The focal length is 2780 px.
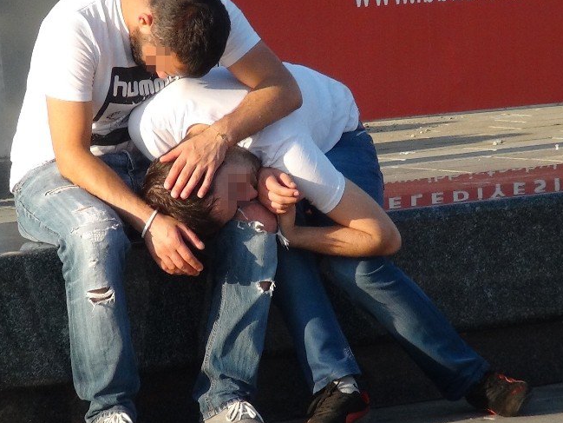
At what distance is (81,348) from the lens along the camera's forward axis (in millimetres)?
7227

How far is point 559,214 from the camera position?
346 inches

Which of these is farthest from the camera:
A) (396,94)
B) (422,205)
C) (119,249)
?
(396,94)

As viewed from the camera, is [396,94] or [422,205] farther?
[396,94]

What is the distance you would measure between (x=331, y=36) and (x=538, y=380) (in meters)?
3.91

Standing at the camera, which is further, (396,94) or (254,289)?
(396,94)

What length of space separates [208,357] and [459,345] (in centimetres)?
82

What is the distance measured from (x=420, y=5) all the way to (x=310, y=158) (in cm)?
538

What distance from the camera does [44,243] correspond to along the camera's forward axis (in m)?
7.66

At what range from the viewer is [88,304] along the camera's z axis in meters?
7.15

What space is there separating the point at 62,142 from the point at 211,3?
1.79ft

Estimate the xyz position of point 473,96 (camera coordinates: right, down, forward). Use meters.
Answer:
(0.91, -0.54, 13.20)

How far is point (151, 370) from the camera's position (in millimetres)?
7859

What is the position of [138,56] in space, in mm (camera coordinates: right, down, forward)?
(-392, -425, 7604)

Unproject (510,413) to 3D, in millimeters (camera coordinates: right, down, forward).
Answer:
(654, 577, 7949)

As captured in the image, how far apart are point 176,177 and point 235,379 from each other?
610 millimetres

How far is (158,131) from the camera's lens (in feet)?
25.1

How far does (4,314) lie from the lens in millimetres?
7474

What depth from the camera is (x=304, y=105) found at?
322 inches

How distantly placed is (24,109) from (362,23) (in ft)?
15.7

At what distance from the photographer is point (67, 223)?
730 cm

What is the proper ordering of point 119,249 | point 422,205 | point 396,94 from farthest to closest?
point 396,94
point 422,205
point 119,249

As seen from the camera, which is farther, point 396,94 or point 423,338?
point 396,94
